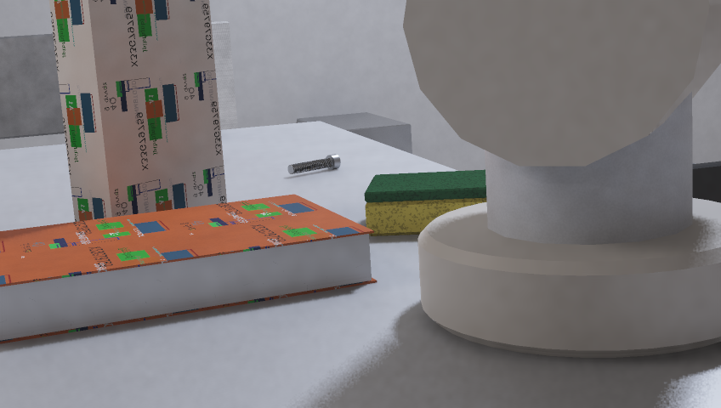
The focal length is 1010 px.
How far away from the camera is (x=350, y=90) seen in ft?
14.51

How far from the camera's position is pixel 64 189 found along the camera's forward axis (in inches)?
32.01

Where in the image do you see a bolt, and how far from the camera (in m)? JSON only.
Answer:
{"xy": [317, 165], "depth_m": 0.816}

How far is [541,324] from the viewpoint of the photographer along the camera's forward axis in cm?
35.5

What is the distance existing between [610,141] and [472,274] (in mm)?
69

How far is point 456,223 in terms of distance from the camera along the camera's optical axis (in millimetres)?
425

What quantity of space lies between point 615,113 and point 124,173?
1.005ft

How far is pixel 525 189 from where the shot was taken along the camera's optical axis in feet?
1.25

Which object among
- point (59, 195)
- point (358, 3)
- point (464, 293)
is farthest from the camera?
point (358, 3)

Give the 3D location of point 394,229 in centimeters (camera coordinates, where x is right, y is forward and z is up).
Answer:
(1.9, 56.7, -1.5)

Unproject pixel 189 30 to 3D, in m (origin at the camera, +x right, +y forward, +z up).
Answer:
(-0.100, 0.588, 0.101)

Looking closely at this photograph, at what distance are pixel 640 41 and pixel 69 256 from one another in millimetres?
266

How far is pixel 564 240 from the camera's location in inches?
14.79

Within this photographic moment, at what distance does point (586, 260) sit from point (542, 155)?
0.131ft

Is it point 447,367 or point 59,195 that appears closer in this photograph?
point 447,367

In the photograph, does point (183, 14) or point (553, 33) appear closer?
point (553, 33)

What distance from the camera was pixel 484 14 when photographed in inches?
13.94

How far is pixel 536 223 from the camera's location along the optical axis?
14.96 inches
